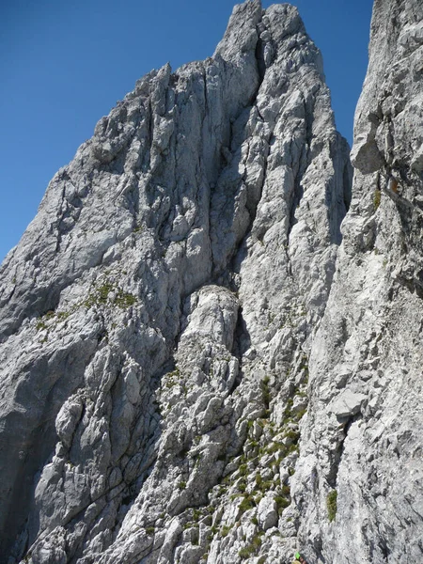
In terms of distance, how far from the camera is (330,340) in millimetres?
20766

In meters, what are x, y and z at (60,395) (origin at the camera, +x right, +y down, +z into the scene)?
(-9.64, 7.24, 29.41)

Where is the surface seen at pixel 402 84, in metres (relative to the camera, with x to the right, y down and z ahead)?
(5.87, -6.07, 14.12)

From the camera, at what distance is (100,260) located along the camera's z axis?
35.8 metres

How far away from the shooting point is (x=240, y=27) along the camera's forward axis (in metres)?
50.8

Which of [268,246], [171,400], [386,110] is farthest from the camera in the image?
[268,246]

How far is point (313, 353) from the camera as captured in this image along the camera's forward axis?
22.8m

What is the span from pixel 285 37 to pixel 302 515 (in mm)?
46563

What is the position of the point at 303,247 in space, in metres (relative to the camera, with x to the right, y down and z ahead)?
(6.89, -2.58, 34.59)

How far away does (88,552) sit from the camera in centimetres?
2480

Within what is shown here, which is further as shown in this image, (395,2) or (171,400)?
(171,400)

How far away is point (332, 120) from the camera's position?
40.3 m

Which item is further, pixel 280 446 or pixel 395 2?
pixel 280 446

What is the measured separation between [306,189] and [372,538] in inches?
1130

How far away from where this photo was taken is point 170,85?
43844mm

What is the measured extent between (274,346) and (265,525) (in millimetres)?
11355

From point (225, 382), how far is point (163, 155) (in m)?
21.6

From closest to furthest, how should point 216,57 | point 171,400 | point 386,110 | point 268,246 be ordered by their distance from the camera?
point 386,110 < point 171,400 < point 268,246 < point 216,57

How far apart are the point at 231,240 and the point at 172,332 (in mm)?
9954

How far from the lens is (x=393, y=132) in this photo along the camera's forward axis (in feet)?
48.1

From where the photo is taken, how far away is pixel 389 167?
15164mm

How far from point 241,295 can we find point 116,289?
9.42 meters

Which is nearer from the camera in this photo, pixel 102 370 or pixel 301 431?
pixel 301 431
